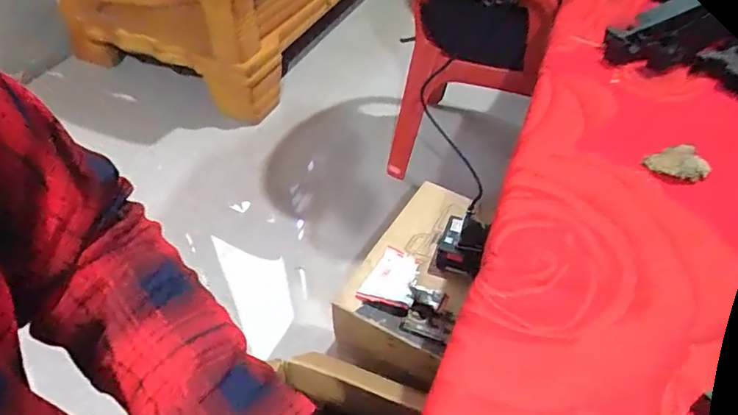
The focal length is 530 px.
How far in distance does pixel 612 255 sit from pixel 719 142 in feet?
0.74

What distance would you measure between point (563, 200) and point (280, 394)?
360 mm

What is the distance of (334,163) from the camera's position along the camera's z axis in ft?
4.93

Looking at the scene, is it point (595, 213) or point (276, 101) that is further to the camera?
point (276, 101)

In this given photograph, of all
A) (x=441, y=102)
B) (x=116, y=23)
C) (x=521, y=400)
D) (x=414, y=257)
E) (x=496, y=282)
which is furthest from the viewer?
(x=441, y=102)

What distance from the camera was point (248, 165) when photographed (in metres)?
1.36

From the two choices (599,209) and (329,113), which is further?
(329,113)

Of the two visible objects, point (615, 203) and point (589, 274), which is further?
point (615, 203)

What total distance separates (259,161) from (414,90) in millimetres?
434

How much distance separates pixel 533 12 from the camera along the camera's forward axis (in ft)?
3.33

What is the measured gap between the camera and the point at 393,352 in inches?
30.96

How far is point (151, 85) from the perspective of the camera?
5.392 ft

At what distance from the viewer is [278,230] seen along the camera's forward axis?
51.95 inches

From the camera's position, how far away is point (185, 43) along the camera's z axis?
139.7cm

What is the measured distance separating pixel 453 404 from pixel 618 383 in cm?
11.7

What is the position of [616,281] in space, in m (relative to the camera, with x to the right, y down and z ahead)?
(0.205, 0.061, 0.440)

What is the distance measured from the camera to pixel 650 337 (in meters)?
0.40

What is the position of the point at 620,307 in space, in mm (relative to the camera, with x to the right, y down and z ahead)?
(200, 79, 422)

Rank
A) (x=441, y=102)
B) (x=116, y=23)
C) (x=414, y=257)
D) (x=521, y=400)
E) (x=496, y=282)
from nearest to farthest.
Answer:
(x=521, y=400), (x=496, y=282), (x=414, y=257), (x=116, y=23), (x=441, y=102)

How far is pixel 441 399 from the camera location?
0.37 metres

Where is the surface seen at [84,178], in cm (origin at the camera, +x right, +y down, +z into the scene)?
(-14.7, -1.5, 27.4)

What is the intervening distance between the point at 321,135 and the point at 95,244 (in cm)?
136.2

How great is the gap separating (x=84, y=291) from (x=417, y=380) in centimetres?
59.9
